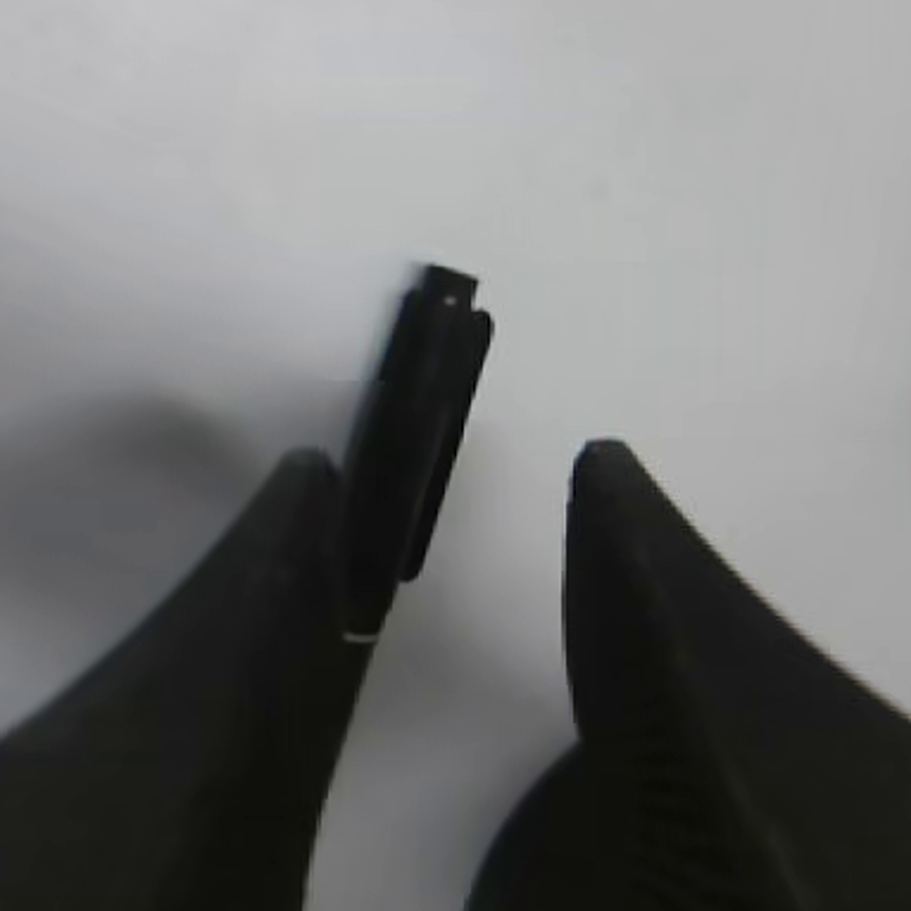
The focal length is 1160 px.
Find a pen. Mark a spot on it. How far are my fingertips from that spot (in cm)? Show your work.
Where the fingertips would meet: pixel (464, 543), depth ≈ 12.1 cm
Pen: pixel (417, 441), depth ≈ 15.3 cm
Forward = object depth - fingertip depth = 15.3 - 12.1 = 3.2 cm
Right of the fingertips ≈ -0.7 cm
Down from the fingertips ≈ -0.7 cm
Distance = √(forward² + right² + down²) = √(3.2² + (-0.7)² + (-0.7)²) = 3.3 cm
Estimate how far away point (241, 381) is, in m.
0.153
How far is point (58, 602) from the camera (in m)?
0.150
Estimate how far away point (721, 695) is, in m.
0.076
